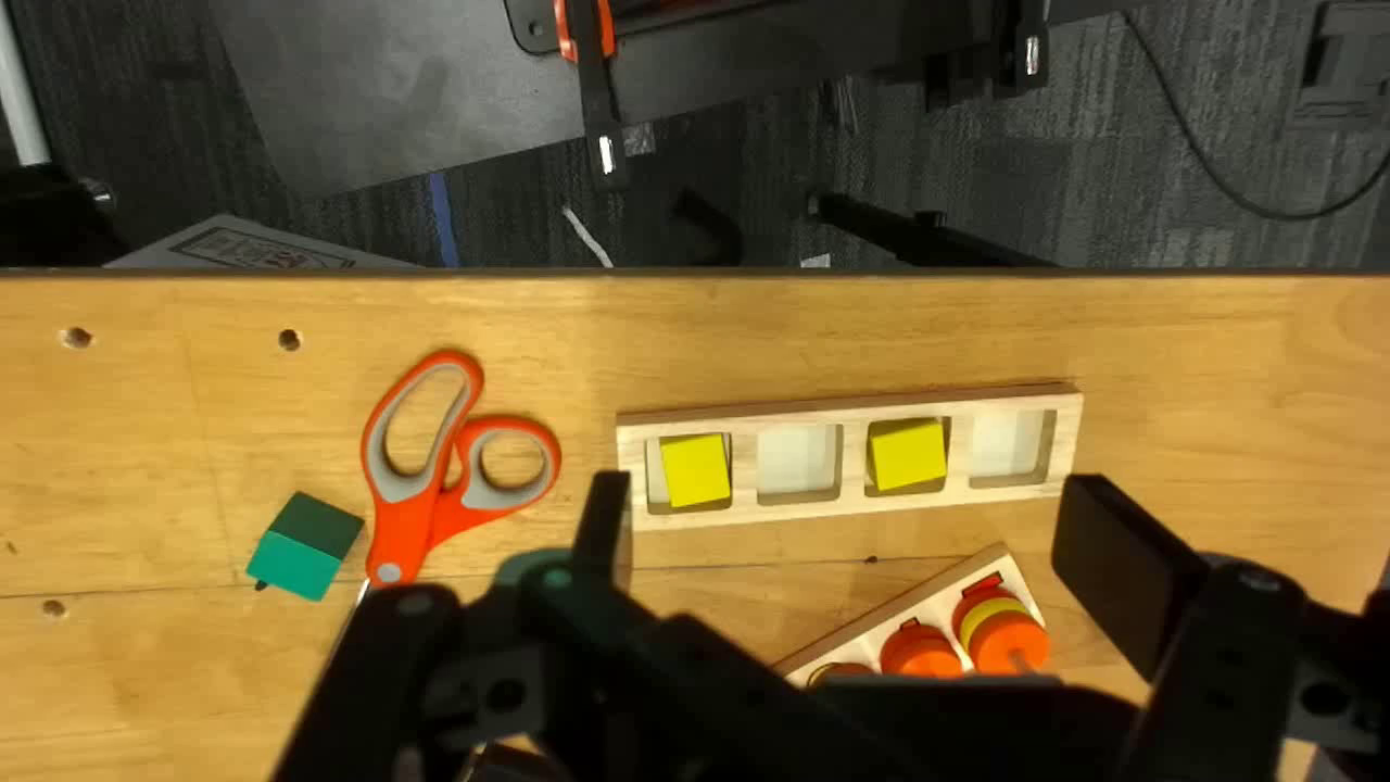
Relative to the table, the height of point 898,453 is 18 mm.
